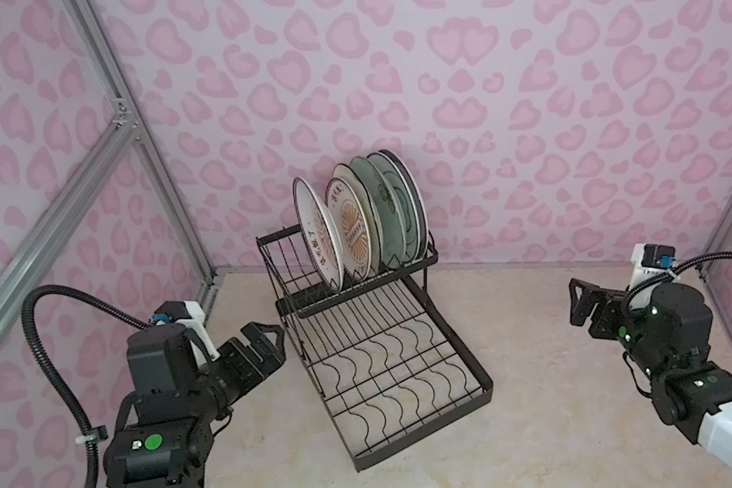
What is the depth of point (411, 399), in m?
0.997
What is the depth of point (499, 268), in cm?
122.8
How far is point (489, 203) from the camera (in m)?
1.134
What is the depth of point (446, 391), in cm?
99.9
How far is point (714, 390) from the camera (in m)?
0.583
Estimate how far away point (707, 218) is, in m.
1.166
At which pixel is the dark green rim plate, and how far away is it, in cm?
(423, 229), 85.6 cm
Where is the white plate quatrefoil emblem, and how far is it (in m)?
(412, 248), 0.884 m
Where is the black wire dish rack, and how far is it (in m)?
(403, 370), 1.035 m
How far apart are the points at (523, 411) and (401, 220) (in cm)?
43.3
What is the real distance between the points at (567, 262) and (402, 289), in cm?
41.1
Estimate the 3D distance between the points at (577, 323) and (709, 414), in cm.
22.9
